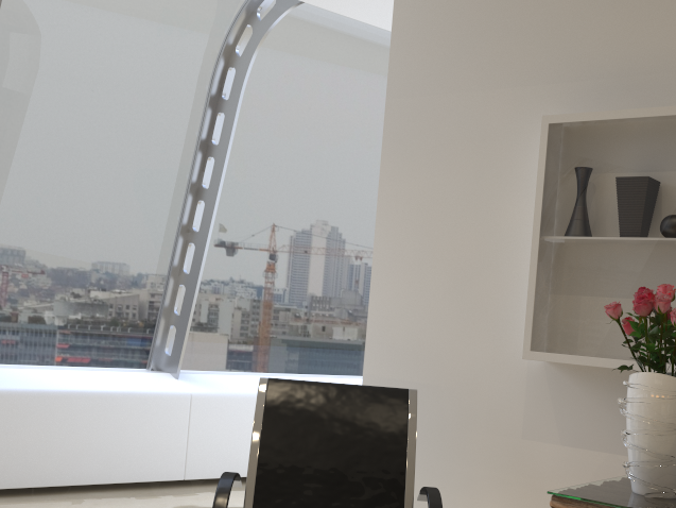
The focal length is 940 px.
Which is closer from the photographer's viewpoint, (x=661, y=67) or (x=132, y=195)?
(x=661, y=67)

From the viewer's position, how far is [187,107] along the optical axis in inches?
246

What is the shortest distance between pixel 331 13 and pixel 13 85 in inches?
80.2

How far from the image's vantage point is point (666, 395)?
2732mm

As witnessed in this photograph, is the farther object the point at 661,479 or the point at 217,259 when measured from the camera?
the point at 217,259

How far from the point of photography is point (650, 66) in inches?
137

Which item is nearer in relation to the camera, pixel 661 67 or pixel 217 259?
pixel 661 67

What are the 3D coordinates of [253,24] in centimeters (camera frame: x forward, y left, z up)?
(604, 53, 143)

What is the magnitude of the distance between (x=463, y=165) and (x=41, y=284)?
3.21m

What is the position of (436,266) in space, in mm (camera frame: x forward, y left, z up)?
(4005, -422, -52)

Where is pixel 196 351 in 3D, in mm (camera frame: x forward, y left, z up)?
(6803, 1014, -701)

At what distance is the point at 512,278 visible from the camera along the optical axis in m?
3.76

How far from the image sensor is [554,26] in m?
3.76

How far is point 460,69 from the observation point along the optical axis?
4033 millimetres

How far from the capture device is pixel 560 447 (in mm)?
3540

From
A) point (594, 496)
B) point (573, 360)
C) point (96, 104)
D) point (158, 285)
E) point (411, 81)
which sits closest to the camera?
point (594, 496)

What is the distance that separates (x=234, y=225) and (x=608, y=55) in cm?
360

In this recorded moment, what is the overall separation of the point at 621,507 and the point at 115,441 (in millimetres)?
4028

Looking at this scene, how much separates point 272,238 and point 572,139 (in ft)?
12.1

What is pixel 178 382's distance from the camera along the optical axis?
6365 mm

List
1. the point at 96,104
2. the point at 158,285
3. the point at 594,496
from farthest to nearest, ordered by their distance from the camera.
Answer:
the point at 158,285 → the point at 96,104 → the point at 594,496

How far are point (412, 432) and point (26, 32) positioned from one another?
11.4 feet

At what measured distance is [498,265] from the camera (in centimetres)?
381
